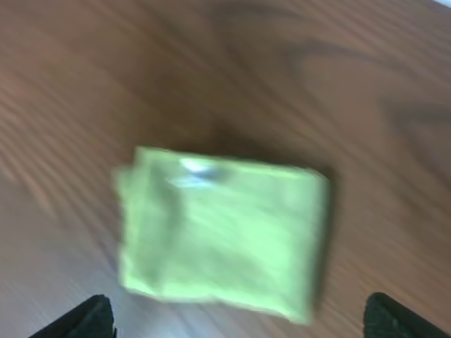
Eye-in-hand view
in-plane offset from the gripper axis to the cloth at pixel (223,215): Left 8 mm, down 49 mm.
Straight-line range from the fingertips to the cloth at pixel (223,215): 160 mm.
